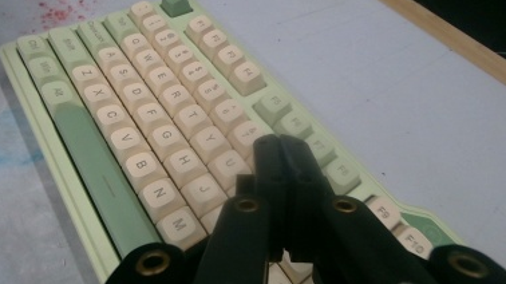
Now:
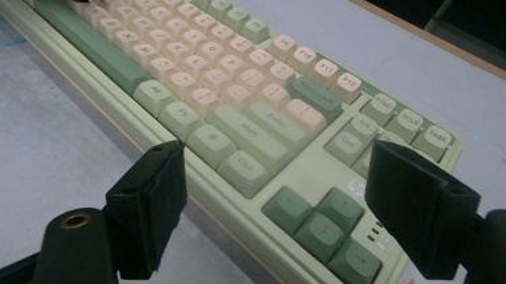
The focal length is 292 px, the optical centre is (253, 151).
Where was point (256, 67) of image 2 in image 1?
hidden
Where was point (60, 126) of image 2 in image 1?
out of view
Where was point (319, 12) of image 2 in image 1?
[422, 83]
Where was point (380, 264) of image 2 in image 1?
out of view
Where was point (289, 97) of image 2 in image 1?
out of view
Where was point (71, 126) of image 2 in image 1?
out of view
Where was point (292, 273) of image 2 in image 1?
out of view
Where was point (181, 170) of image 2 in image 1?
on the gripper
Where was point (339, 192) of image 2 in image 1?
out of view
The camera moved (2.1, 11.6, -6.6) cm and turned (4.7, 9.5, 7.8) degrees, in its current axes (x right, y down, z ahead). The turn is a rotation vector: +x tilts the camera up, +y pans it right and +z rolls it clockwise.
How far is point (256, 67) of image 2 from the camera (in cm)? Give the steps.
In image 1: hidden, so can't triangulate
Depth by eye ≈ 20.0 cm
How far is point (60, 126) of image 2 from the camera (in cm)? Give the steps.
In image 1: out of view, so can't triangulate
Depth by eye ≈ 17.2 cm
